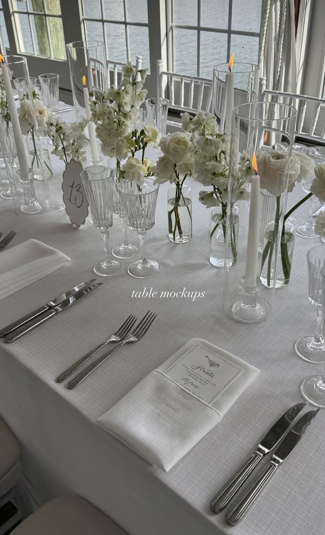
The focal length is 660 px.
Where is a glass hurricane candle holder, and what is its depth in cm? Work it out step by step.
Pixel: (249, 193)
Opposite edges: (246, 322), (264, 104)
Apparent size = sqrt((264 - 246)**2 + (322 - 104)**2) = 219 px
Real size ~ 31.9 cm
Depth = focal length * real size / apparent size = 660 * 31.9 / 219 = 96.1 cm
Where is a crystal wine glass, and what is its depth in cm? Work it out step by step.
Pixel: (101, 210)
Opposite edges: (96, 165), (109, 274)
Apparent size = sqrt((109 - 96)**2 + (274 - 165)**2) = 110 px
Real size ~ 18.6 cm
Depth = focal length * real size / apparent size = 660 * 18.6 / 110 = 111.6 cm
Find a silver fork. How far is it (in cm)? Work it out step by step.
Pixel: (116, 347)
Opposite edges: (68, 386), (156, 314)
Apparent size = sqrt((156 - 68)**2 + (386 - 314)**2) = 114 px
Real size ~ 17.4 cm
Depth = focal length * real size / apparent size = 660 * 17.4 / 114 = 100.7 cm
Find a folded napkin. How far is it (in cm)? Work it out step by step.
Pixel: (177, 407)
Opposite edges: (124, 442), (240, 359)
Apparent size = sqrt((240 - 124)**2 + (442 - 359)**2) = 143 px
Real size ~ 19.0 cm
Depth = focal length * real size / apparent size = 660 * 19.0 / 143 = 87.7 cm
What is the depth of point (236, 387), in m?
0.910
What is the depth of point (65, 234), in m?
1.309
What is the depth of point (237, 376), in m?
0.927
